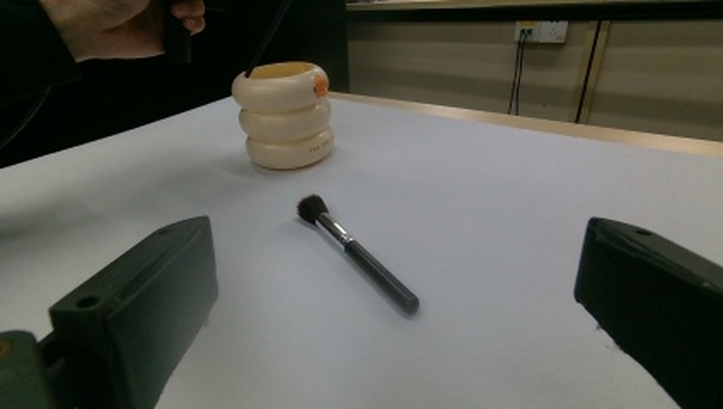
Estimate the true distance between pixel x=420, y=292 and pixel x=217, y=171. Measure in centimeters. Answer in JSON.
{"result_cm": 29.0}
Estimate how far pixel x=263, y=312 lies from pixel x=565, y=213 in the physical scene. Measure in centimeters. Answer in JSON.
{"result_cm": 24.4}
How far away does pixel x=619, y=133 sit from the point where this was shot? Measure in centimeters. Answer in JSON.
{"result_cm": 46.9}
From this vantage point, how far off is pixel x=263, y=312? Measure in centimeters. Answer in JSON.
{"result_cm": 23.6}
Next, the distance between pixel x=619, y=133 and pixel x=377, y=101. Measure in centimeters. Answer in JSON.
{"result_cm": 37.6}
